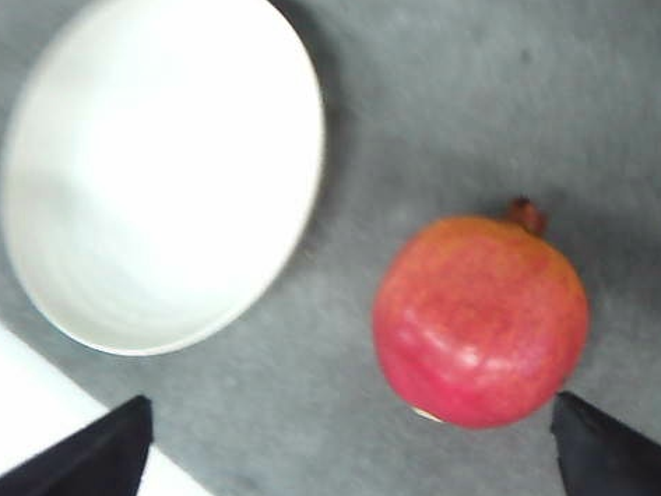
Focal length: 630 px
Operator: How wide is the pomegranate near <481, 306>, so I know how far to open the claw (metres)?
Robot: 0.075
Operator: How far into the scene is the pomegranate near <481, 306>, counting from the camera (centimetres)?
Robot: 20.7
